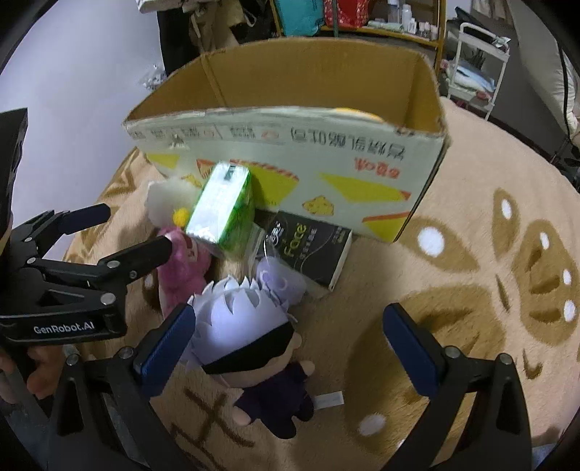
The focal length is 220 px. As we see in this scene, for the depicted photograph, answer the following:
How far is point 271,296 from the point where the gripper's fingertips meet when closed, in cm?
2.3

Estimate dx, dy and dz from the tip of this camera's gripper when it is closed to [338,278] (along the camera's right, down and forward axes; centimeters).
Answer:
(3.6, -0.8, 3.4)

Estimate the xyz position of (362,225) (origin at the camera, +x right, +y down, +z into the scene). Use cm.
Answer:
(5.5, -1.1, 16.3)

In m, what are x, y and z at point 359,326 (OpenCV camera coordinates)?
(0.052, 0.065, 0.154)

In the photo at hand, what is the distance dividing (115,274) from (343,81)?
249mm

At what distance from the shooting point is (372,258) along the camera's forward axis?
173 millimetres

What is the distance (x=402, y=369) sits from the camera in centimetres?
13.2

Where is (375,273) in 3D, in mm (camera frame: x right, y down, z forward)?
(68, 26, 168)

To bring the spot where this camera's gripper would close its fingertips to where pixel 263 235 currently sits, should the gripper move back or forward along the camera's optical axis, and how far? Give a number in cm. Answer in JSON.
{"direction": "forward", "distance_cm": 2.6}

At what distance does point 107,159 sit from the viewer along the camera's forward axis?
2.582 feet

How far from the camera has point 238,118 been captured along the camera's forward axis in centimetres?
10.2

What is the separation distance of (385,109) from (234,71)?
17.9 centimetres

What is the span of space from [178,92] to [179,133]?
11.9 centimetres

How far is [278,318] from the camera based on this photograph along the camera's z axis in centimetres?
13.4

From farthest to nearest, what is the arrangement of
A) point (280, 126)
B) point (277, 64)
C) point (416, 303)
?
point (277, 64) > point (416, 303) > point (280, 126)

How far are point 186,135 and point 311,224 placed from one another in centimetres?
11.3

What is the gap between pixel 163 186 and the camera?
17.9 centimetres

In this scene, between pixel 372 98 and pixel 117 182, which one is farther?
pixel 117 182

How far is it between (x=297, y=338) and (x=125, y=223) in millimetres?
263

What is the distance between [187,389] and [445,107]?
0.508 m

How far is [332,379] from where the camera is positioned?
140 mm

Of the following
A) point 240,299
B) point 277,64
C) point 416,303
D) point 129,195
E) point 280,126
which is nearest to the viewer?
point 280,126

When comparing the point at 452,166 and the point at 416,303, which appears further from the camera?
the point at 452,166

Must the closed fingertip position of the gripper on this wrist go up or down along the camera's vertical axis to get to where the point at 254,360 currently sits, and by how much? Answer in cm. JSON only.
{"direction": "down", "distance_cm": 3.0}

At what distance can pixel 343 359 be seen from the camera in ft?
0.476

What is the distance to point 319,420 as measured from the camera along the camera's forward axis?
12.7cm

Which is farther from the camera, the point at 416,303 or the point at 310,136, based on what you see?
the point at 416,303
